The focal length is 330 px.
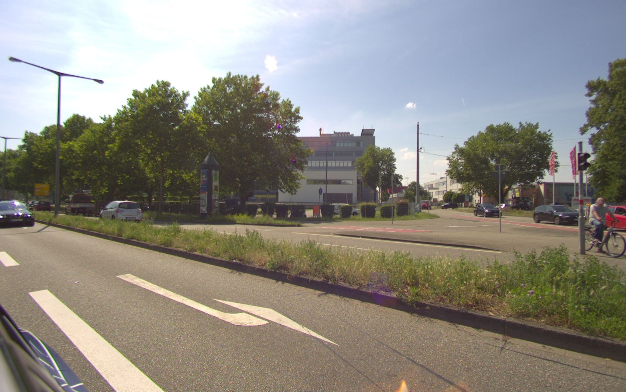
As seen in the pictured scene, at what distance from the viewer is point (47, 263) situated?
7697 millimetres

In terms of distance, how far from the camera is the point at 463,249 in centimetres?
1119

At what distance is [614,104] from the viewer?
1851 inches

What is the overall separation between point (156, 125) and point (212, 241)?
79.1 ft

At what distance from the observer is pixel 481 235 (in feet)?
52.7

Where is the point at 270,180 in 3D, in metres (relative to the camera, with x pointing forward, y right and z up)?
(35.07, -4.03, 1.48)

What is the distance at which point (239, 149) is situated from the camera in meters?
33.3

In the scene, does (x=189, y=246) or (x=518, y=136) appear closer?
(x=189, y=246)

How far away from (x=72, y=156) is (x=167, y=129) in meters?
17.5

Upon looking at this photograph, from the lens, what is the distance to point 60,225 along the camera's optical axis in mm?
17367

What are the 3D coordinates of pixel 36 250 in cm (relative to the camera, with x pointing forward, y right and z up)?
(982, -820, -161)

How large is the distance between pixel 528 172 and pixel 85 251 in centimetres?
9085

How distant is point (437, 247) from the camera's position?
1156cm

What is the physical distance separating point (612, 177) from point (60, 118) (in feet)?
238

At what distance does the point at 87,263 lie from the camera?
298 inches

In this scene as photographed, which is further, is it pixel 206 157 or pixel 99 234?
pixel 206 157

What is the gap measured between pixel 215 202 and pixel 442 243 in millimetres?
18753

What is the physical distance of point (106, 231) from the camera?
41.0 ft

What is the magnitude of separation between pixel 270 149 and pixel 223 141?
196 inches

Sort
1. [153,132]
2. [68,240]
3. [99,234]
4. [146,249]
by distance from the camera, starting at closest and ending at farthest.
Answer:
[146,249] < [68,240] < [99,234] < [153,132]

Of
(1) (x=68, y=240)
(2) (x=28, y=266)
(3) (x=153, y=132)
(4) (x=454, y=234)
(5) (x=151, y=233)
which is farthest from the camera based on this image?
(3) (x=153, y=132)

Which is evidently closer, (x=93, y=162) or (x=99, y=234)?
(x=99, y=234)

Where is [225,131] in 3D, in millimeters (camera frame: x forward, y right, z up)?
(34025, -8675, 6411)
